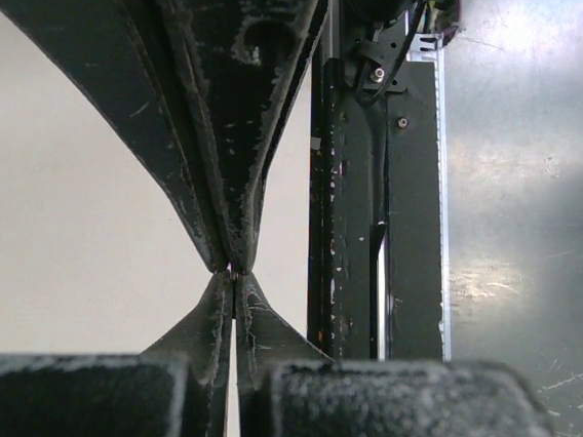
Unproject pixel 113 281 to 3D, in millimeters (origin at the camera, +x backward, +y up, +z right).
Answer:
(-379, -56, -160)

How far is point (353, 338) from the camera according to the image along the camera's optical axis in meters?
0.440

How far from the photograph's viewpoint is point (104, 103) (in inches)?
2.84

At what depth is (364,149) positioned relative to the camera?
0.460 metres

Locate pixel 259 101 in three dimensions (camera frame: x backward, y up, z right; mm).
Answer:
(-71, 19, -5)

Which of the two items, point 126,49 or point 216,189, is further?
point 216,189

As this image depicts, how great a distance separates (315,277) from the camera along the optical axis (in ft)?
1.468

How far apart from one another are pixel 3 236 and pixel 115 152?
12.1cm

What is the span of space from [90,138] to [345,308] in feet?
0.949

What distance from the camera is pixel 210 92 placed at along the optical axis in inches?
2.75

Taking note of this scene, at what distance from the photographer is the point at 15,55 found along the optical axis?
37.1 centimetres

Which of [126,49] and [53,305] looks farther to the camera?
[53,305]

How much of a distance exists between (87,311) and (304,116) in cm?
27.7

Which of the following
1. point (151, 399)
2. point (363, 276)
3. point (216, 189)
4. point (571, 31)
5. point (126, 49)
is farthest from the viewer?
point (571, 31)

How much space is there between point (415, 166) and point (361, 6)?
0.169 m

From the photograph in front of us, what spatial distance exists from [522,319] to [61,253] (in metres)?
0.472

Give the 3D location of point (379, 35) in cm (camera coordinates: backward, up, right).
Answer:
(-46.5, 18.7, 8.8)

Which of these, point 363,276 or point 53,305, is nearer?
point 53,305

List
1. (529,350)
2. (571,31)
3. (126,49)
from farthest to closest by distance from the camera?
(571,31) > (529,350) > (126,49)

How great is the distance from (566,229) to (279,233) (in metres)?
0.328

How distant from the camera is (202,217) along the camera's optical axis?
0.332 ft

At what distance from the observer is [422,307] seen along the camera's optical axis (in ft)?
1.513

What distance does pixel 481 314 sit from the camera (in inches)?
18.96
